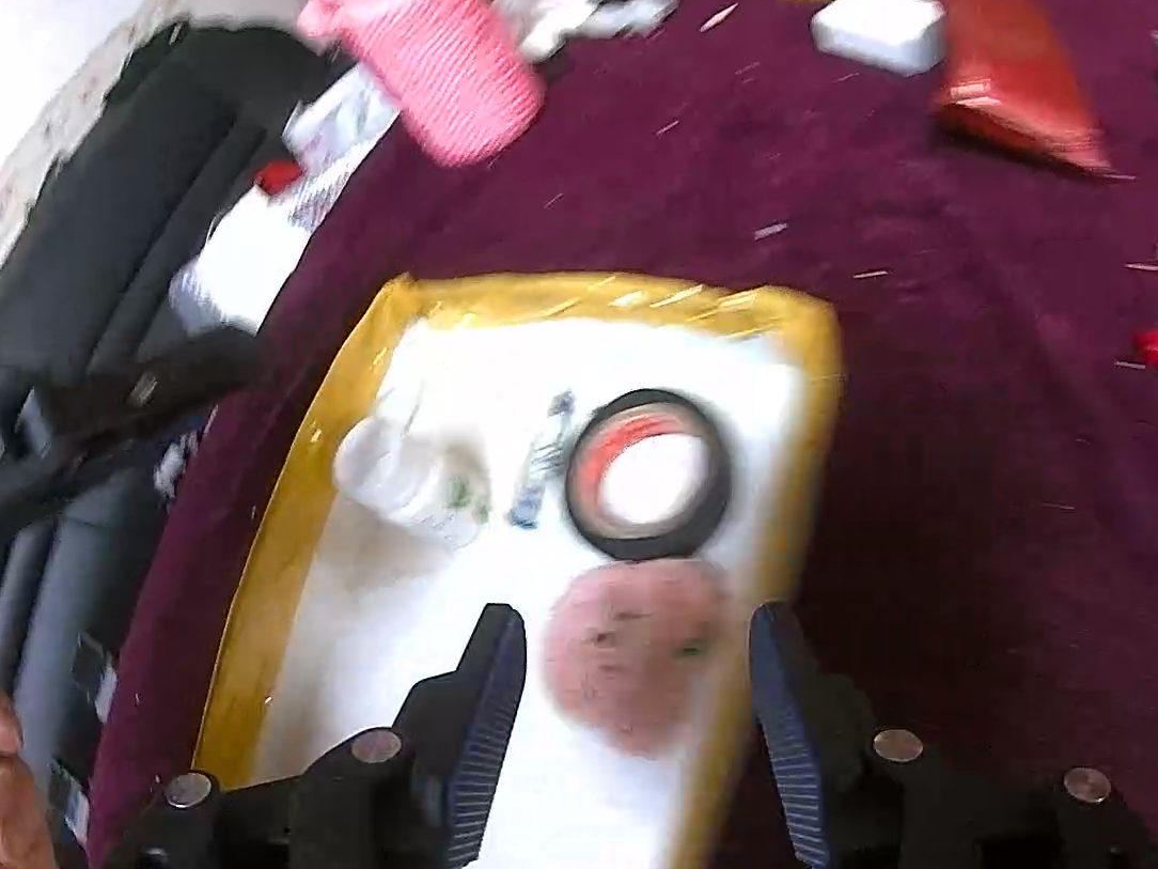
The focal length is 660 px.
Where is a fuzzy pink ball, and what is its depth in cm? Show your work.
Location: (641, 664)
Opposite edges: (550, 609), (702, 675)
Size in pixels = √((702 - 550)² + (675 - 609)²) = 166 px
True size ≈ 4.9 cm
Distance = focal length × true size / size in pixels = 660 × 4.9 / 166 = 19.5 cm
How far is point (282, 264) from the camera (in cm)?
88.4
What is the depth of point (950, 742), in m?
0.163
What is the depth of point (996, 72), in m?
0.223
